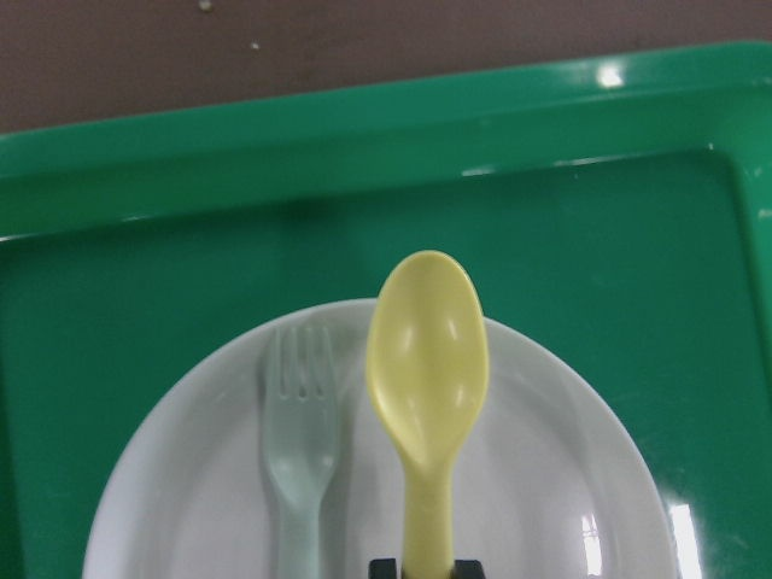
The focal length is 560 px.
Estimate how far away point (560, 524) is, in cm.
19.1
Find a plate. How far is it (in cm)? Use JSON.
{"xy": [556, 499], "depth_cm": 19.2}
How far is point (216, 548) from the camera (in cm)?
19.2
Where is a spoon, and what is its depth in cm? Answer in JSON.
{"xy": [427, 343], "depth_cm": 16.0}
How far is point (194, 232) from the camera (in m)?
0.204
